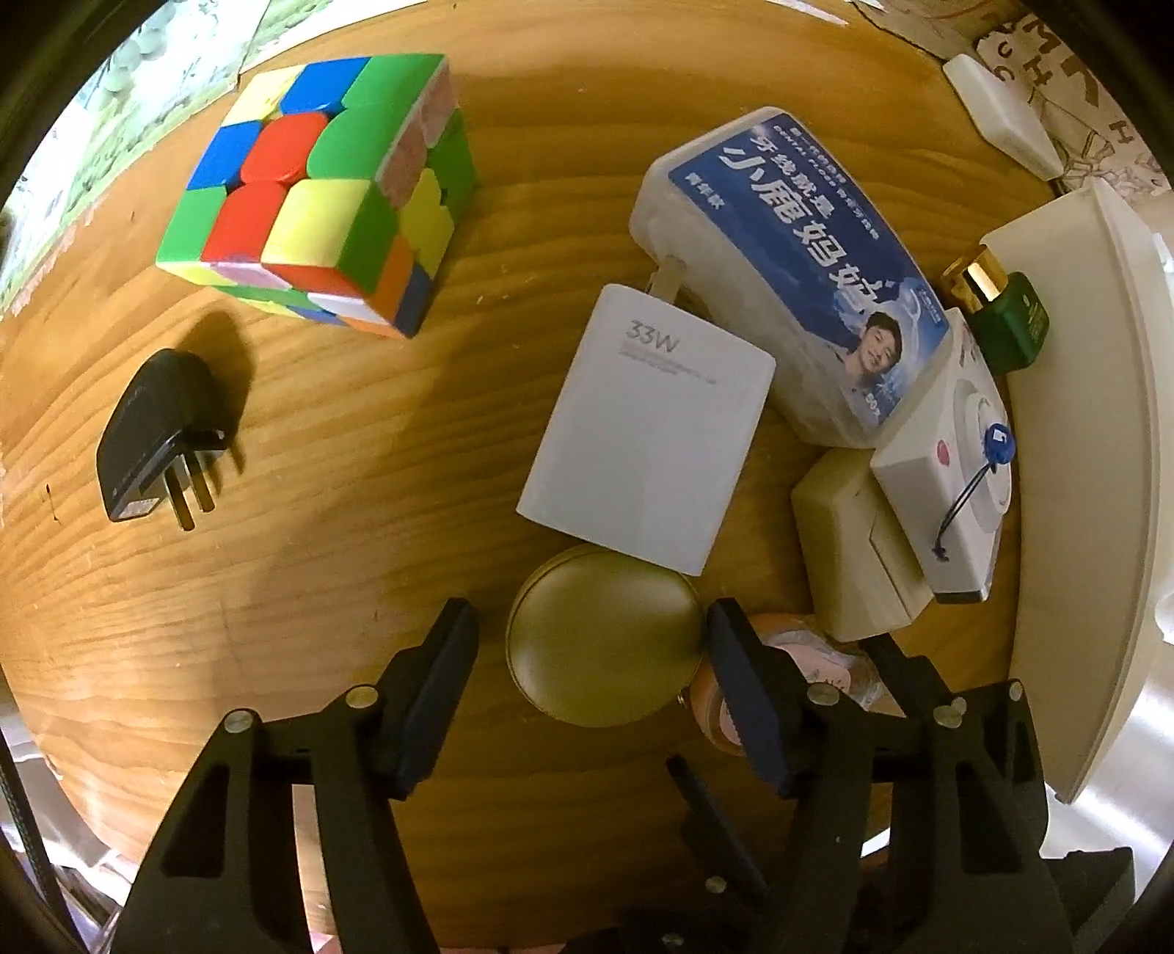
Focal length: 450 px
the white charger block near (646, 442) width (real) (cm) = 4.4
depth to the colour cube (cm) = 5.6
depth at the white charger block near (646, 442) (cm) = 9.4
